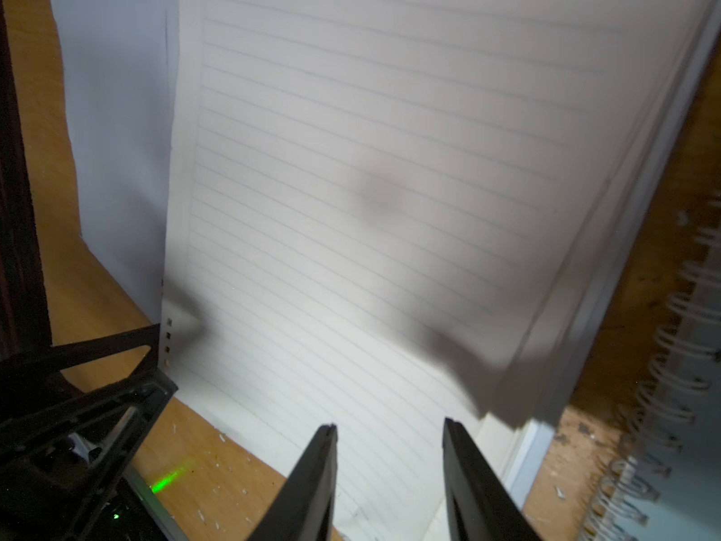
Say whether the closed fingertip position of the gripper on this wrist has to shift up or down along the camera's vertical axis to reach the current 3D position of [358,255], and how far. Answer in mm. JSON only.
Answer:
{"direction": "up", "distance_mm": 56}

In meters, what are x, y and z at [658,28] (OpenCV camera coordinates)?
(0.071, -0.054, 0.067)

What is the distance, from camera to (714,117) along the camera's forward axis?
6.6cm

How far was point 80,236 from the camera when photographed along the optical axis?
309 mm

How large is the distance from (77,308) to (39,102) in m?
0.194

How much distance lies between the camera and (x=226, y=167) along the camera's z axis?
0.152 metres

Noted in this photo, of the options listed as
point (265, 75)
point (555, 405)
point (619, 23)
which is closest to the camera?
point (619, 23)

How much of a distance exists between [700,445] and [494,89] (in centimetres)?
10.7

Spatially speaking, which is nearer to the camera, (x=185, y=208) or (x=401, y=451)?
(x=401, y=451)

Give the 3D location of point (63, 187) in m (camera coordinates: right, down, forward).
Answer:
(-0.283, -0.074, 0.309)

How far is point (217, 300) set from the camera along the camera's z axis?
0.568 ft

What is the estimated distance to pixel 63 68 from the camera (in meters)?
0.253

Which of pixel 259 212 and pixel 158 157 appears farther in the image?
pixel 158 157

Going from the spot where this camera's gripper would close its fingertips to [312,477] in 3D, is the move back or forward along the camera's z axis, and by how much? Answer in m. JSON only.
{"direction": "back", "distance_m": 0.024}

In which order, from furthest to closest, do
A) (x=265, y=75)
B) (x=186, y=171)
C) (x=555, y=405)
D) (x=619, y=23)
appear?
1. (x=186, y=171)
2. (x=265, y=75)
3. (x=555, y=405)
4. (x=619, y=23)

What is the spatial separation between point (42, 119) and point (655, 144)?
1.482 ft

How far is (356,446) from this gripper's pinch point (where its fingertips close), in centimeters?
5.8

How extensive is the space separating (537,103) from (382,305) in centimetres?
8.0

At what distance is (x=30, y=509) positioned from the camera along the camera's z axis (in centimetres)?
12.4

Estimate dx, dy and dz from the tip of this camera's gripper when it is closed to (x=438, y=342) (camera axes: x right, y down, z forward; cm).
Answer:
(2.3, -2.5, 1.7)

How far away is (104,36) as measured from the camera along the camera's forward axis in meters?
0.202

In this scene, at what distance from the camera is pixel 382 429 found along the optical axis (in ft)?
0.444

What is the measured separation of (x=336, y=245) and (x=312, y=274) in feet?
0.062

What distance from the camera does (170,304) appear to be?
0.196 meters

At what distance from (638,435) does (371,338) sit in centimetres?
9.0

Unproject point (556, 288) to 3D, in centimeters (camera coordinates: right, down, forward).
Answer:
(6.1, 0.5, 9.0)

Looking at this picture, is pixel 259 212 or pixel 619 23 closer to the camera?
pixel 619 23
